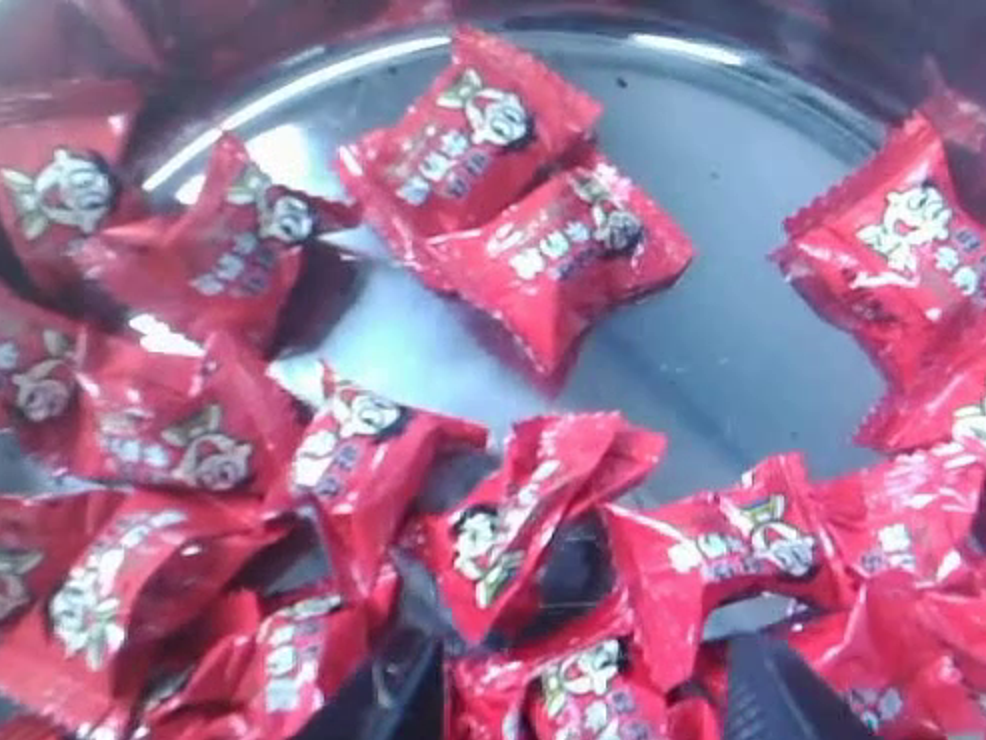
Operator: the red candy at [585, 245] less than 0.14 m from the end effector fingertips
Return a boolean.
Robot: true
